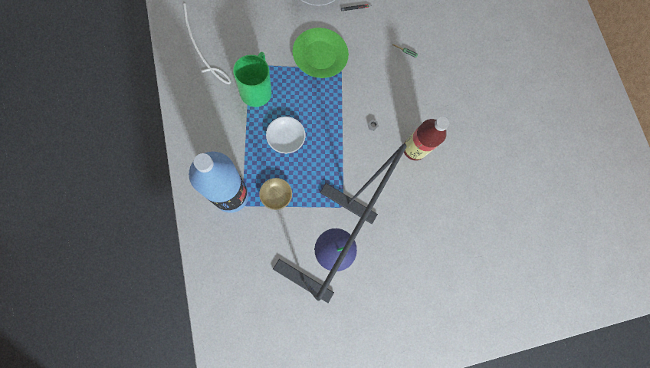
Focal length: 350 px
estimated 3D distance, the mug at pixel 251,76 to the bottle at pixel 218,181 - 0.43 m
the spot at 264,5 distance from viewpoint - 1.05 m
d(the ball at pixel 331,247, the plate at pixel 320,53) - 0.69 m
measured depth of the plate at pixel 320,53 - 1.02 m
straight-line distance the spot at 424,152 to the spot at 221,182 - 0.52 m
Euclidean distance the spot at 264,5 to the spot at 107,167 - 1.07 m
